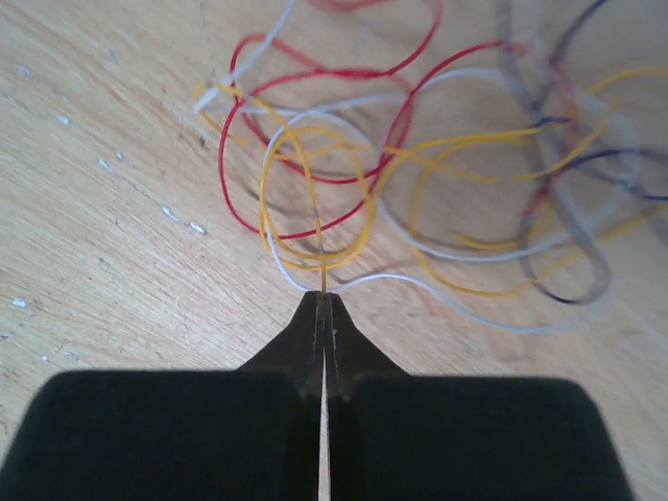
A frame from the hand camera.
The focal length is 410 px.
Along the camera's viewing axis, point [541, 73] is 17.1 cm out.
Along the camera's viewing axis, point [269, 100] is 18.4 cm out.
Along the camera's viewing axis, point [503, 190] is 18.5 cm out.
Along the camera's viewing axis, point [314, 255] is 20.0 cm out.
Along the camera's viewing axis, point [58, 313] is 22.1 cm out.
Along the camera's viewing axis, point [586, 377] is 20.6 cm out.
